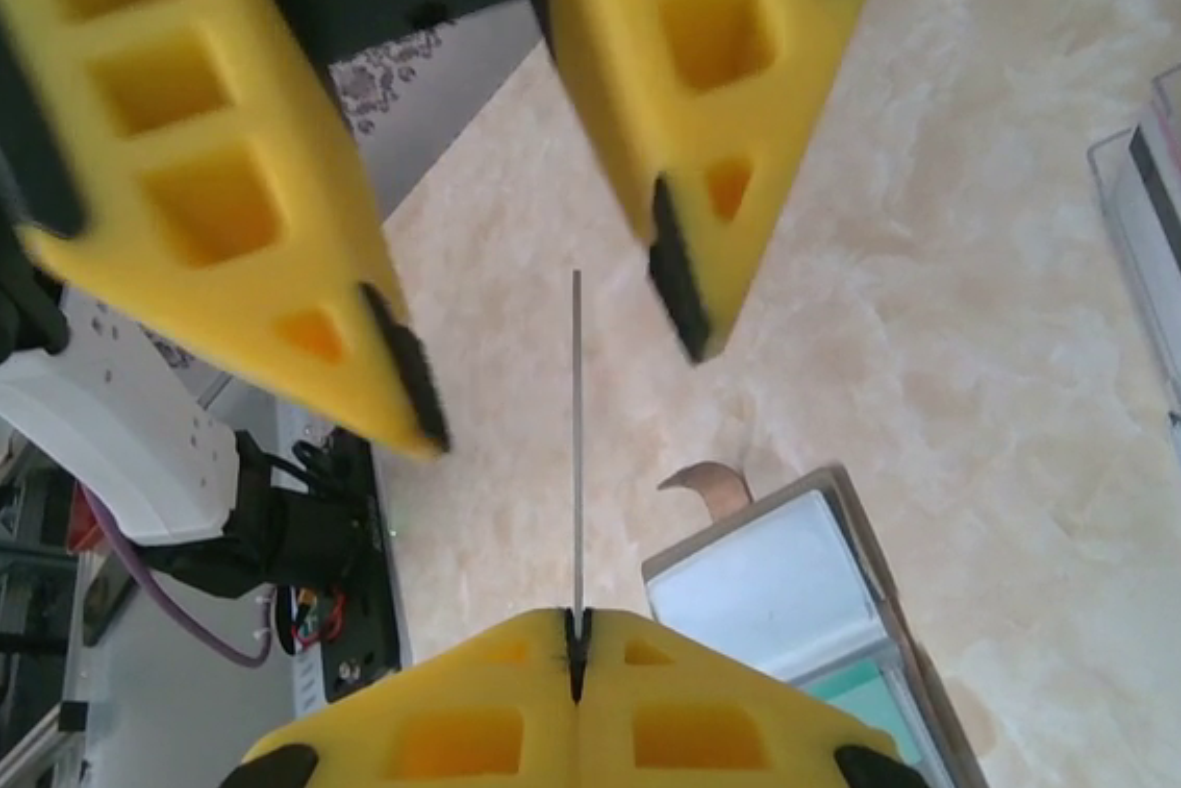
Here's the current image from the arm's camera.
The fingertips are 241 millimetres off the table.
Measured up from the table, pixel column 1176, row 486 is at 0 millimetres.
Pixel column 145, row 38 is 302 millimetres above the table.
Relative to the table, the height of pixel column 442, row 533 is 0 millimetres.
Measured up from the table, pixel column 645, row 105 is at 266 millimetres.
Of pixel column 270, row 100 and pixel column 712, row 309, pixel column 270, row 100 is higher.
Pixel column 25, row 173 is 305 millimetres above the table.
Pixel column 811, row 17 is 257 millimetres above the table.
